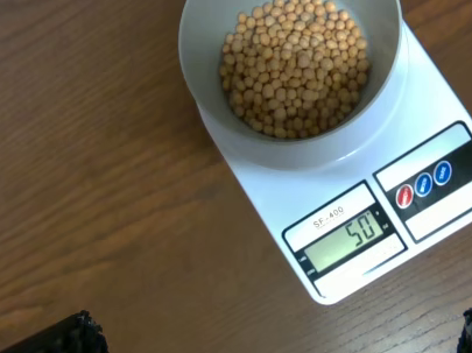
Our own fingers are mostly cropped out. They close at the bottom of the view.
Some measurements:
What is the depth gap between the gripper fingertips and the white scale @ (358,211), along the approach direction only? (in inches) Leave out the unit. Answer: 6.2
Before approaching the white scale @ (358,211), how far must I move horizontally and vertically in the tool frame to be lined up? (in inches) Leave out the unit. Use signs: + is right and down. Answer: [+2.0, +1.6]
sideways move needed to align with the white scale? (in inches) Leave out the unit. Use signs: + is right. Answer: +2.0
